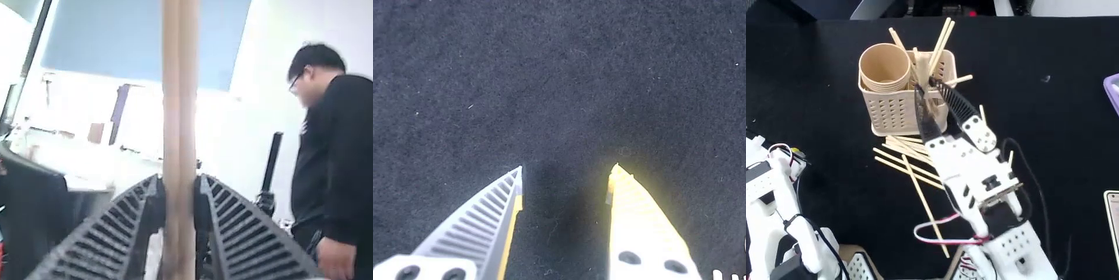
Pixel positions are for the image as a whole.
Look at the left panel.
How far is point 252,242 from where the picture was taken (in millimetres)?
96

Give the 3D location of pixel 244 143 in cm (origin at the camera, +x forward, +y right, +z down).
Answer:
(198.8, 31.0, 1.8)

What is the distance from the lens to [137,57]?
242.5 cm

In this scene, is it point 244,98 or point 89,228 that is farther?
point 244,98

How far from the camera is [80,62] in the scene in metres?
2.601

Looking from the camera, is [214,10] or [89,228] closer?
[89,228]

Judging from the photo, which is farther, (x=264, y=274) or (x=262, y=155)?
(x=262, y=155)

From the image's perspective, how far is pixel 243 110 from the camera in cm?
203.0

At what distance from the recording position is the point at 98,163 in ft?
7.761

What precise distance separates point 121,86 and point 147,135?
15.95 inches

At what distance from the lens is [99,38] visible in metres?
2.565

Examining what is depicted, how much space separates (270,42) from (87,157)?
1328mm

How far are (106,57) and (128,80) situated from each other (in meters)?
0.258

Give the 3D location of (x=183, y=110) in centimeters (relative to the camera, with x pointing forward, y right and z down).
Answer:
(12.4, -0.1, -1.0)

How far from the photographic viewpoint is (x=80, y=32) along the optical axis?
8.648ft

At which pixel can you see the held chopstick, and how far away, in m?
(179, 49), 0.119 m

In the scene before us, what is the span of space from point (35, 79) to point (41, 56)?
0.600ft

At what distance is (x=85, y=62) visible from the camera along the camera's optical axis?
2.587 meters
